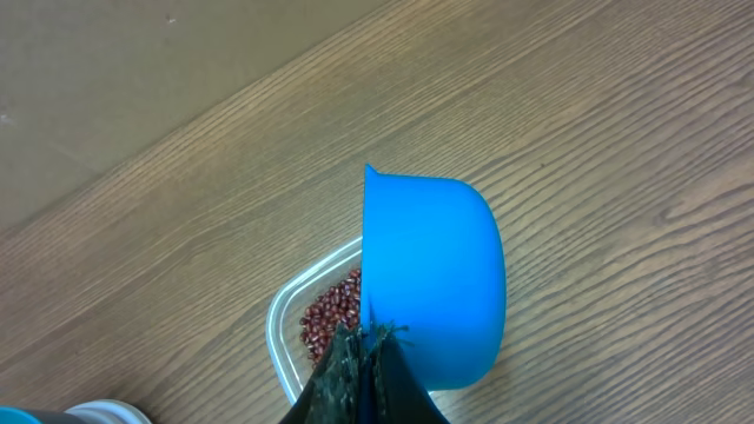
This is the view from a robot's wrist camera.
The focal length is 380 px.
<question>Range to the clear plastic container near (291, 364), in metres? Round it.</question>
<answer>0.27 metres</answer>
